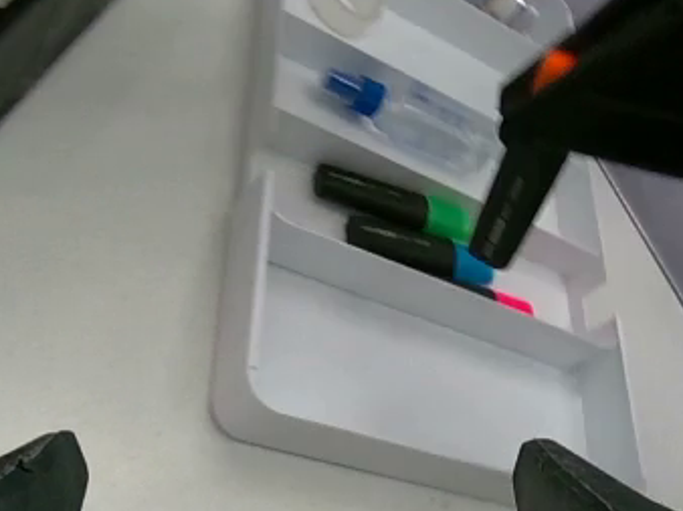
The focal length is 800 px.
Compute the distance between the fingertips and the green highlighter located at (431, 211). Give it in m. approximately 0.370 metres
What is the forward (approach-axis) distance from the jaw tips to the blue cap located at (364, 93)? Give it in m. approximately 0.369 metres
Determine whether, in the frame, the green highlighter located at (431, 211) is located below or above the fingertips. above
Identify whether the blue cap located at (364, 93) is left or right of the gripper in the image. right
